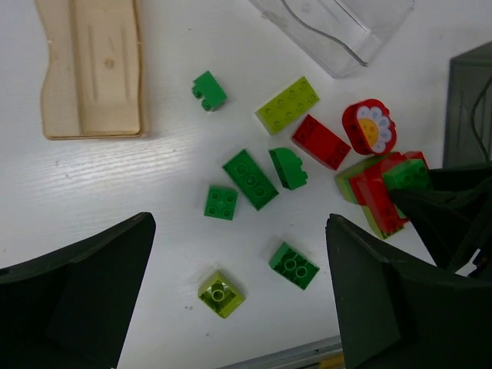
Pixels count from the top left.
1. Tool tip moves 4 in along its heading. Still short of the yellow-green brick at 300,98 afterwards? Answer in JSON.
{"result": true}
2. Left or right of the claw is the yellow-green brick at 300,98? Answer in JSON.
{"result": "right"}
